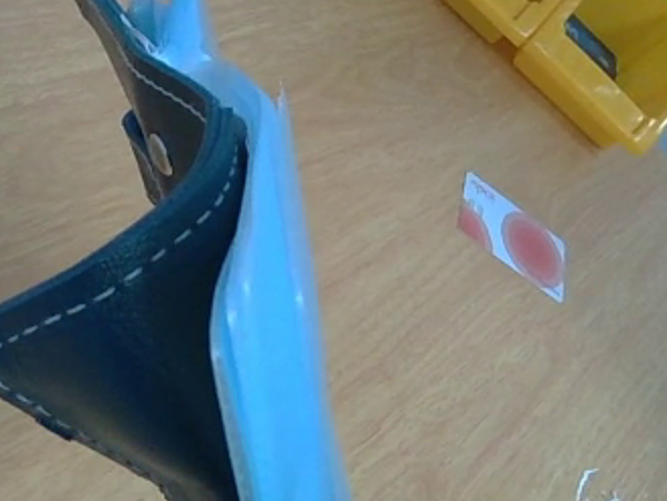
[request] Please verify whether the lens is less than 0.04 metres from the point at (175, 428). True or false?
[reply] False
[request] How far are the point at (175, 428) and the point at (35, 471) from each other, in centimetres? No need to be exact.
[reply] 20 centimetres
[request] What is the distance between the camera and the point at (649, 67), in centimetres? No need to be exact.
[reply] 67 centimetres
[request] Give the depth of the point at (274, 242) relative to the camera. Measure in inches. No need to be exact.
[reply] 4 inches
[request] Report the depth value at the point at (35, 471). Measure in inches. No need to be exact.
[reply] 10 inches
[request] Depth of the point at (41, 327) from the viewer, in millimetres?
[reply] 78 millimetres
